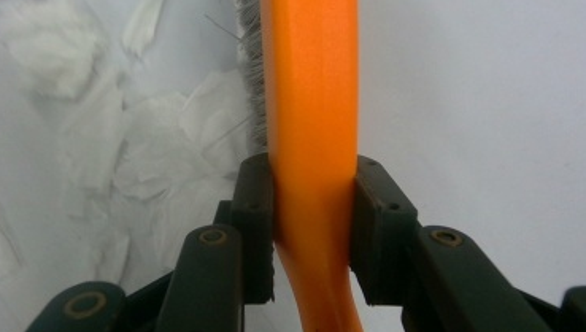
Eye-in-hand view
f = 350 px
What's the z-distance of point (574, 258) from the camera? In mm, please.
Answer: 184
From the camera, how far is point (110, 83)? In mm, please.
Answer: 162
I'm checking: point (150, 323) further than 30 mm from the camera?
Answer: Yep
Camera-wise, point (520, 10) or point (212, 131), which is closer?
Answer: point (212, 131)
